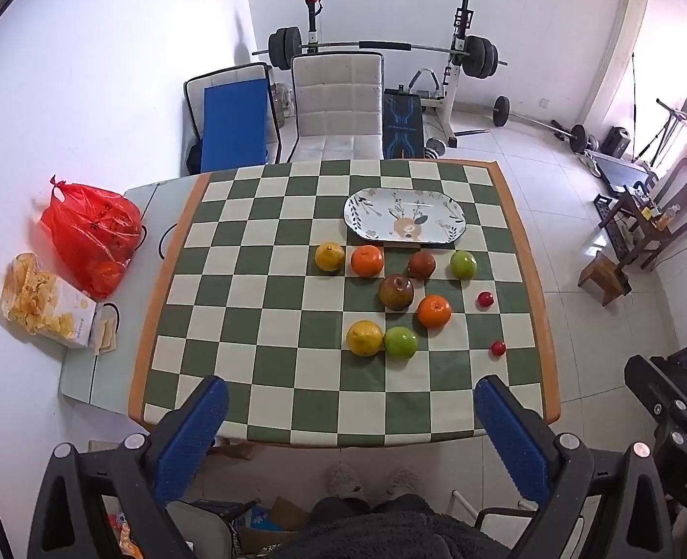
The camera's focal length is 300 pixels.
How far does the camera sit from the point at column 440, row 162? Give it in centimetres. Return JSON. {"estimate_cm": 76.4}
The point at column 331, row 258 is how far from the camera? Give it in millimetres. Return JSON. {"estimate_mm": 579}
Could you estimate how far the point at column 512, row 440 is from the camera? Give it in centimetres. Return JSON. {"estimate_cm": 8.0}
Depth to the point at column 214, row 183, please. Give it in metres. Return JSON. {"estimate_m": 0.757}
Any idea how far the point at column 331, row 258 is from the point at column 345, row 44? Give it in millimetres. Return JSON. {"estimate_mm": 1782}
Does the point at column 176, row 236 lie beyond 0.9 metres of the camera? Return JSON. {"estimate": false}
